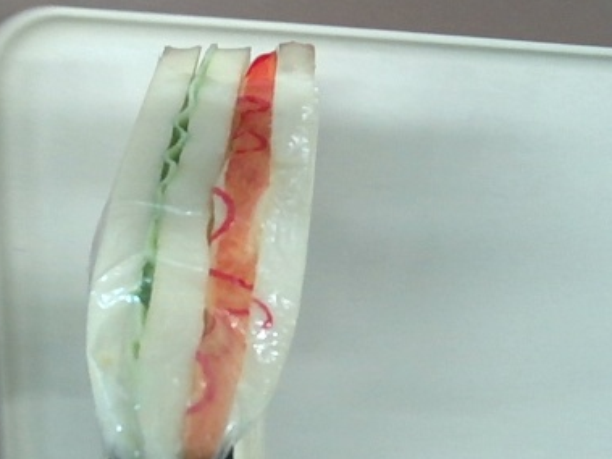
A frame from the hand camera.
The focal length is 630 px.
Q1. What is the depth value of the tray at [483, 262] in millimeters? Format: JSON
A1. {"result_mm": 306}

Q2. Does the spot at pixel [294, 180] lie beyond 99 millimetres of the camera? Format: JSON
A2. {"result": true}

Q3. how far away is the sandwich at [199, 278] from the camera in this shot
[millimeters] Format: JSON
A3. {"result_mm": 122}

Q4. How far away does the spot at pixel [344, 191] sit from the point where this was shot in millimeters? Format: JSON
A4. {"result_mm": 283}

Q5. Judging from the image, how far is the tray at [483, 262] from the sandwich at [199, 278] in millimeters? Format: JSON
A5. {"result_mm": 211}

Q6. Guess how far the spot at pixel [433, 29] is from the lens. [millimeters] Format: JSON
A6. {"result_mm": 268}

